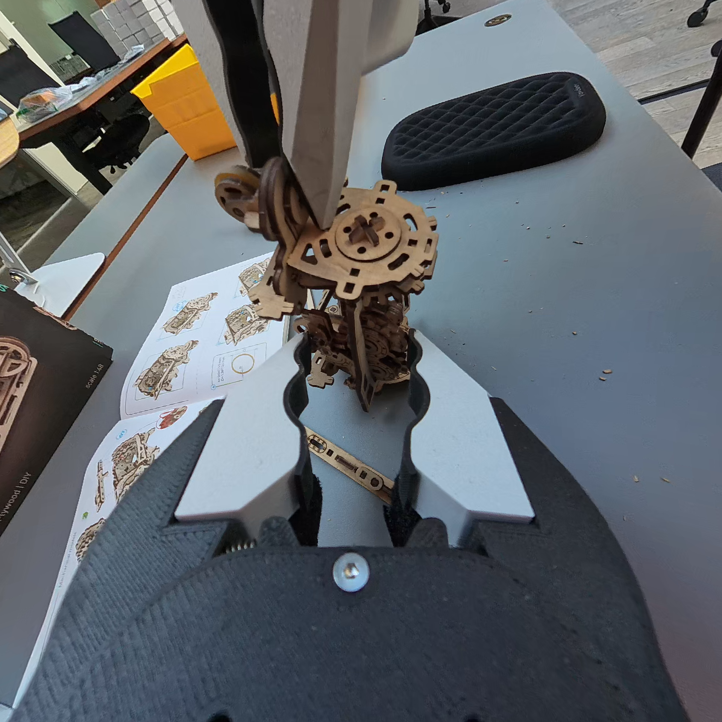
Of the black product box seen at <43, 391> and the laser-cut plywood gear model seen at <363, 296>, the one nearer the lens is the laser-cut plywood gear model.
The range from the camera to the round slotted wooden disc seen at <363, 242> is 111mm.
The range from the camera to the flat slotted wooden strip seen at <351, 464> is 151mm.
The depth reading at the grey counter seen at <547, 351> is 165mm.
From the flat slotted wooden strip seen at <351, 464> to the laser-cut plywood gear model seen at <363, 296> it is 85mm.
